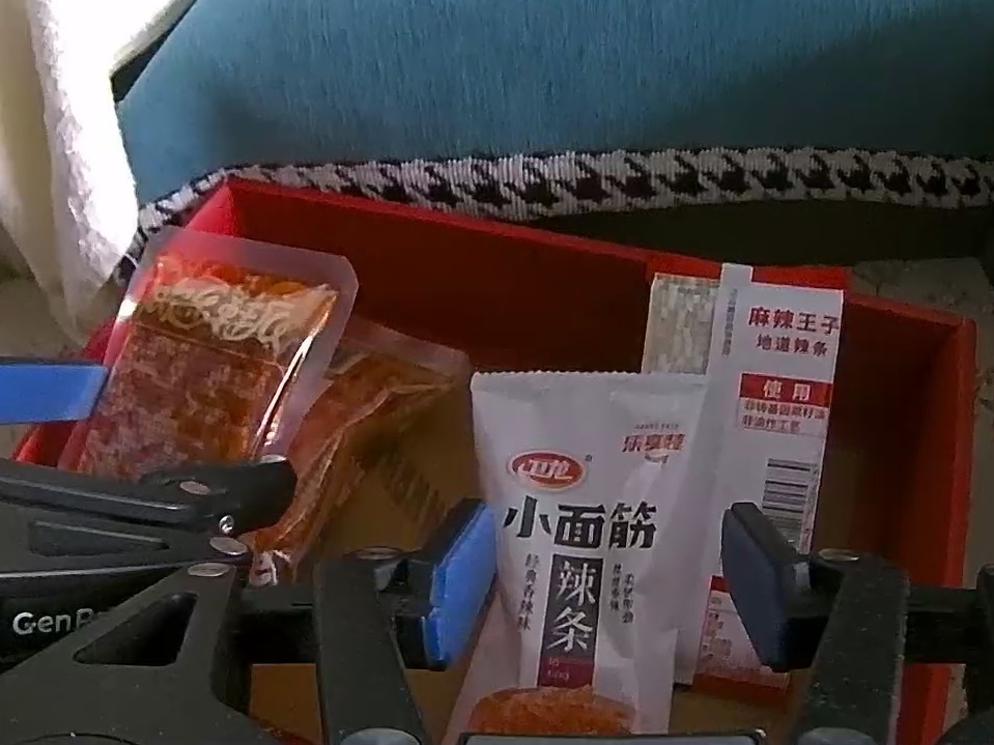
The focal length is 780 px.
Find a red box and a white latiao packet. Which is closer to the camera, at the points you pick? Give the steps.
Red box: pixel (524, 297), depth ≈ 27.1 cm
White latiao packet: pixel (767, 353), depth ≈ 22.7 cm
Depths: 22.7 < 27.1
Closer to the camera: white latiao packet
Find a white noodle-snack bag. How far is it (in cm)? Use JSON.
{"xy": [583, 461], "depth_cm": 22.6}
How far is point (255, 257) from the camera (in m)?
0.208
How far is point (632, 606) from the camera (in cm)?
20.3
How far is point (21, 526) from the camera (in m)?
0.096
